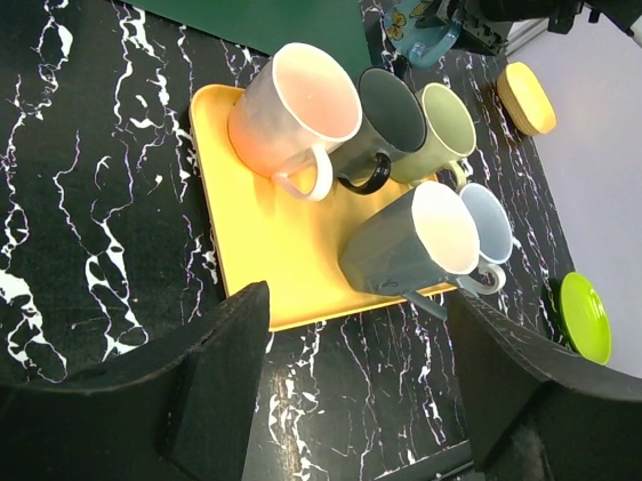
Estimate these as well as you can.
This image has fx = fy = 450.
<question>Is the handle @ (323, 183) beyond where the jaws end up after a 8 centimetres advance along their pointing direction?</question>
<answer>yes</answer>
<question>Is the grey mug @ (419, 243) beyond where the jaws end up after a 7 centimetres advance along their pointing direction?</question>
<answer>yes</answer>
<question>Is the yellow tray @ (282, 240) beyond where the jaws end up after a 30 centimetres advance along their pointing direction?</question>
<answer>no</answer>
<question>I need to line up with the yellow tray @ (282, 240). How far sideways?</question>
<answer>left by 7.4 centimetres</answer>
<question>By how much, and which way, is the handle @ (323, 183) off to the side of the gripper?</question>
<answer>left by 3.3 centimetres</answer>
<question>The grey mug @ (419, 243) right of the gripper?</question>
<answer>yes</answer>
